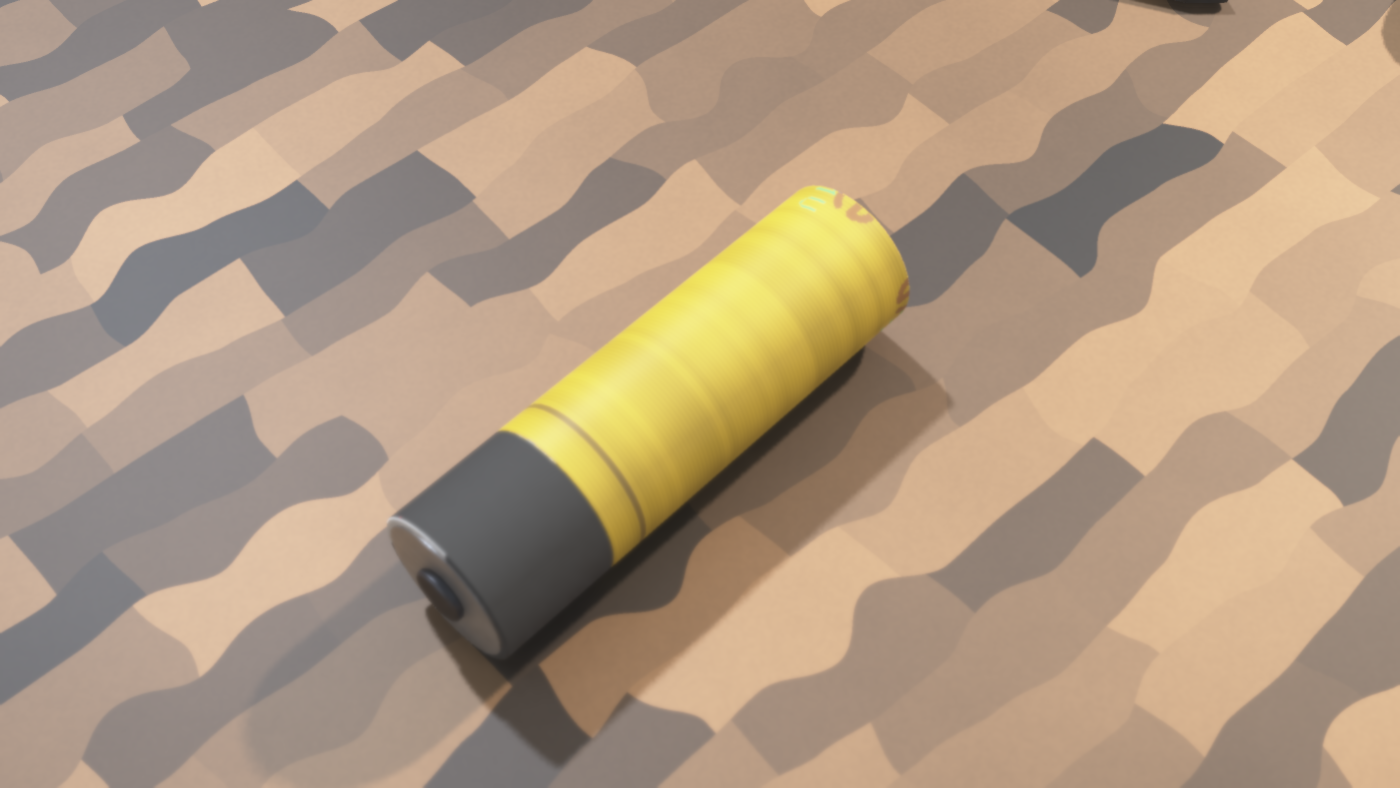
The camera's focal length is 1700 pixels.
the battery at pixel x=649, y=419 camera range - 197 millimeters
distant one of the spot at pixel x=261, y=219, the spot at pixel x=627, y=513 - the spot at pixel x=261, y=219
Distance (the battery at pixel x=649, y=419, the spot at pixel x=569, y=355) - 33 millimeters
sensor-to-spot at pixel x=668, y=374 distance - 199 millimeters
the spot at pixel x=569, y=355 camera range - 227 millimeters
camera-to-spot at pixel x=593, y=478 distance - 193 millimeters
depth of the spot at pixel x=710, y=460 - 203 millimeters
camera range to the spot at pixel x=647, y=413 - 197 millimeters
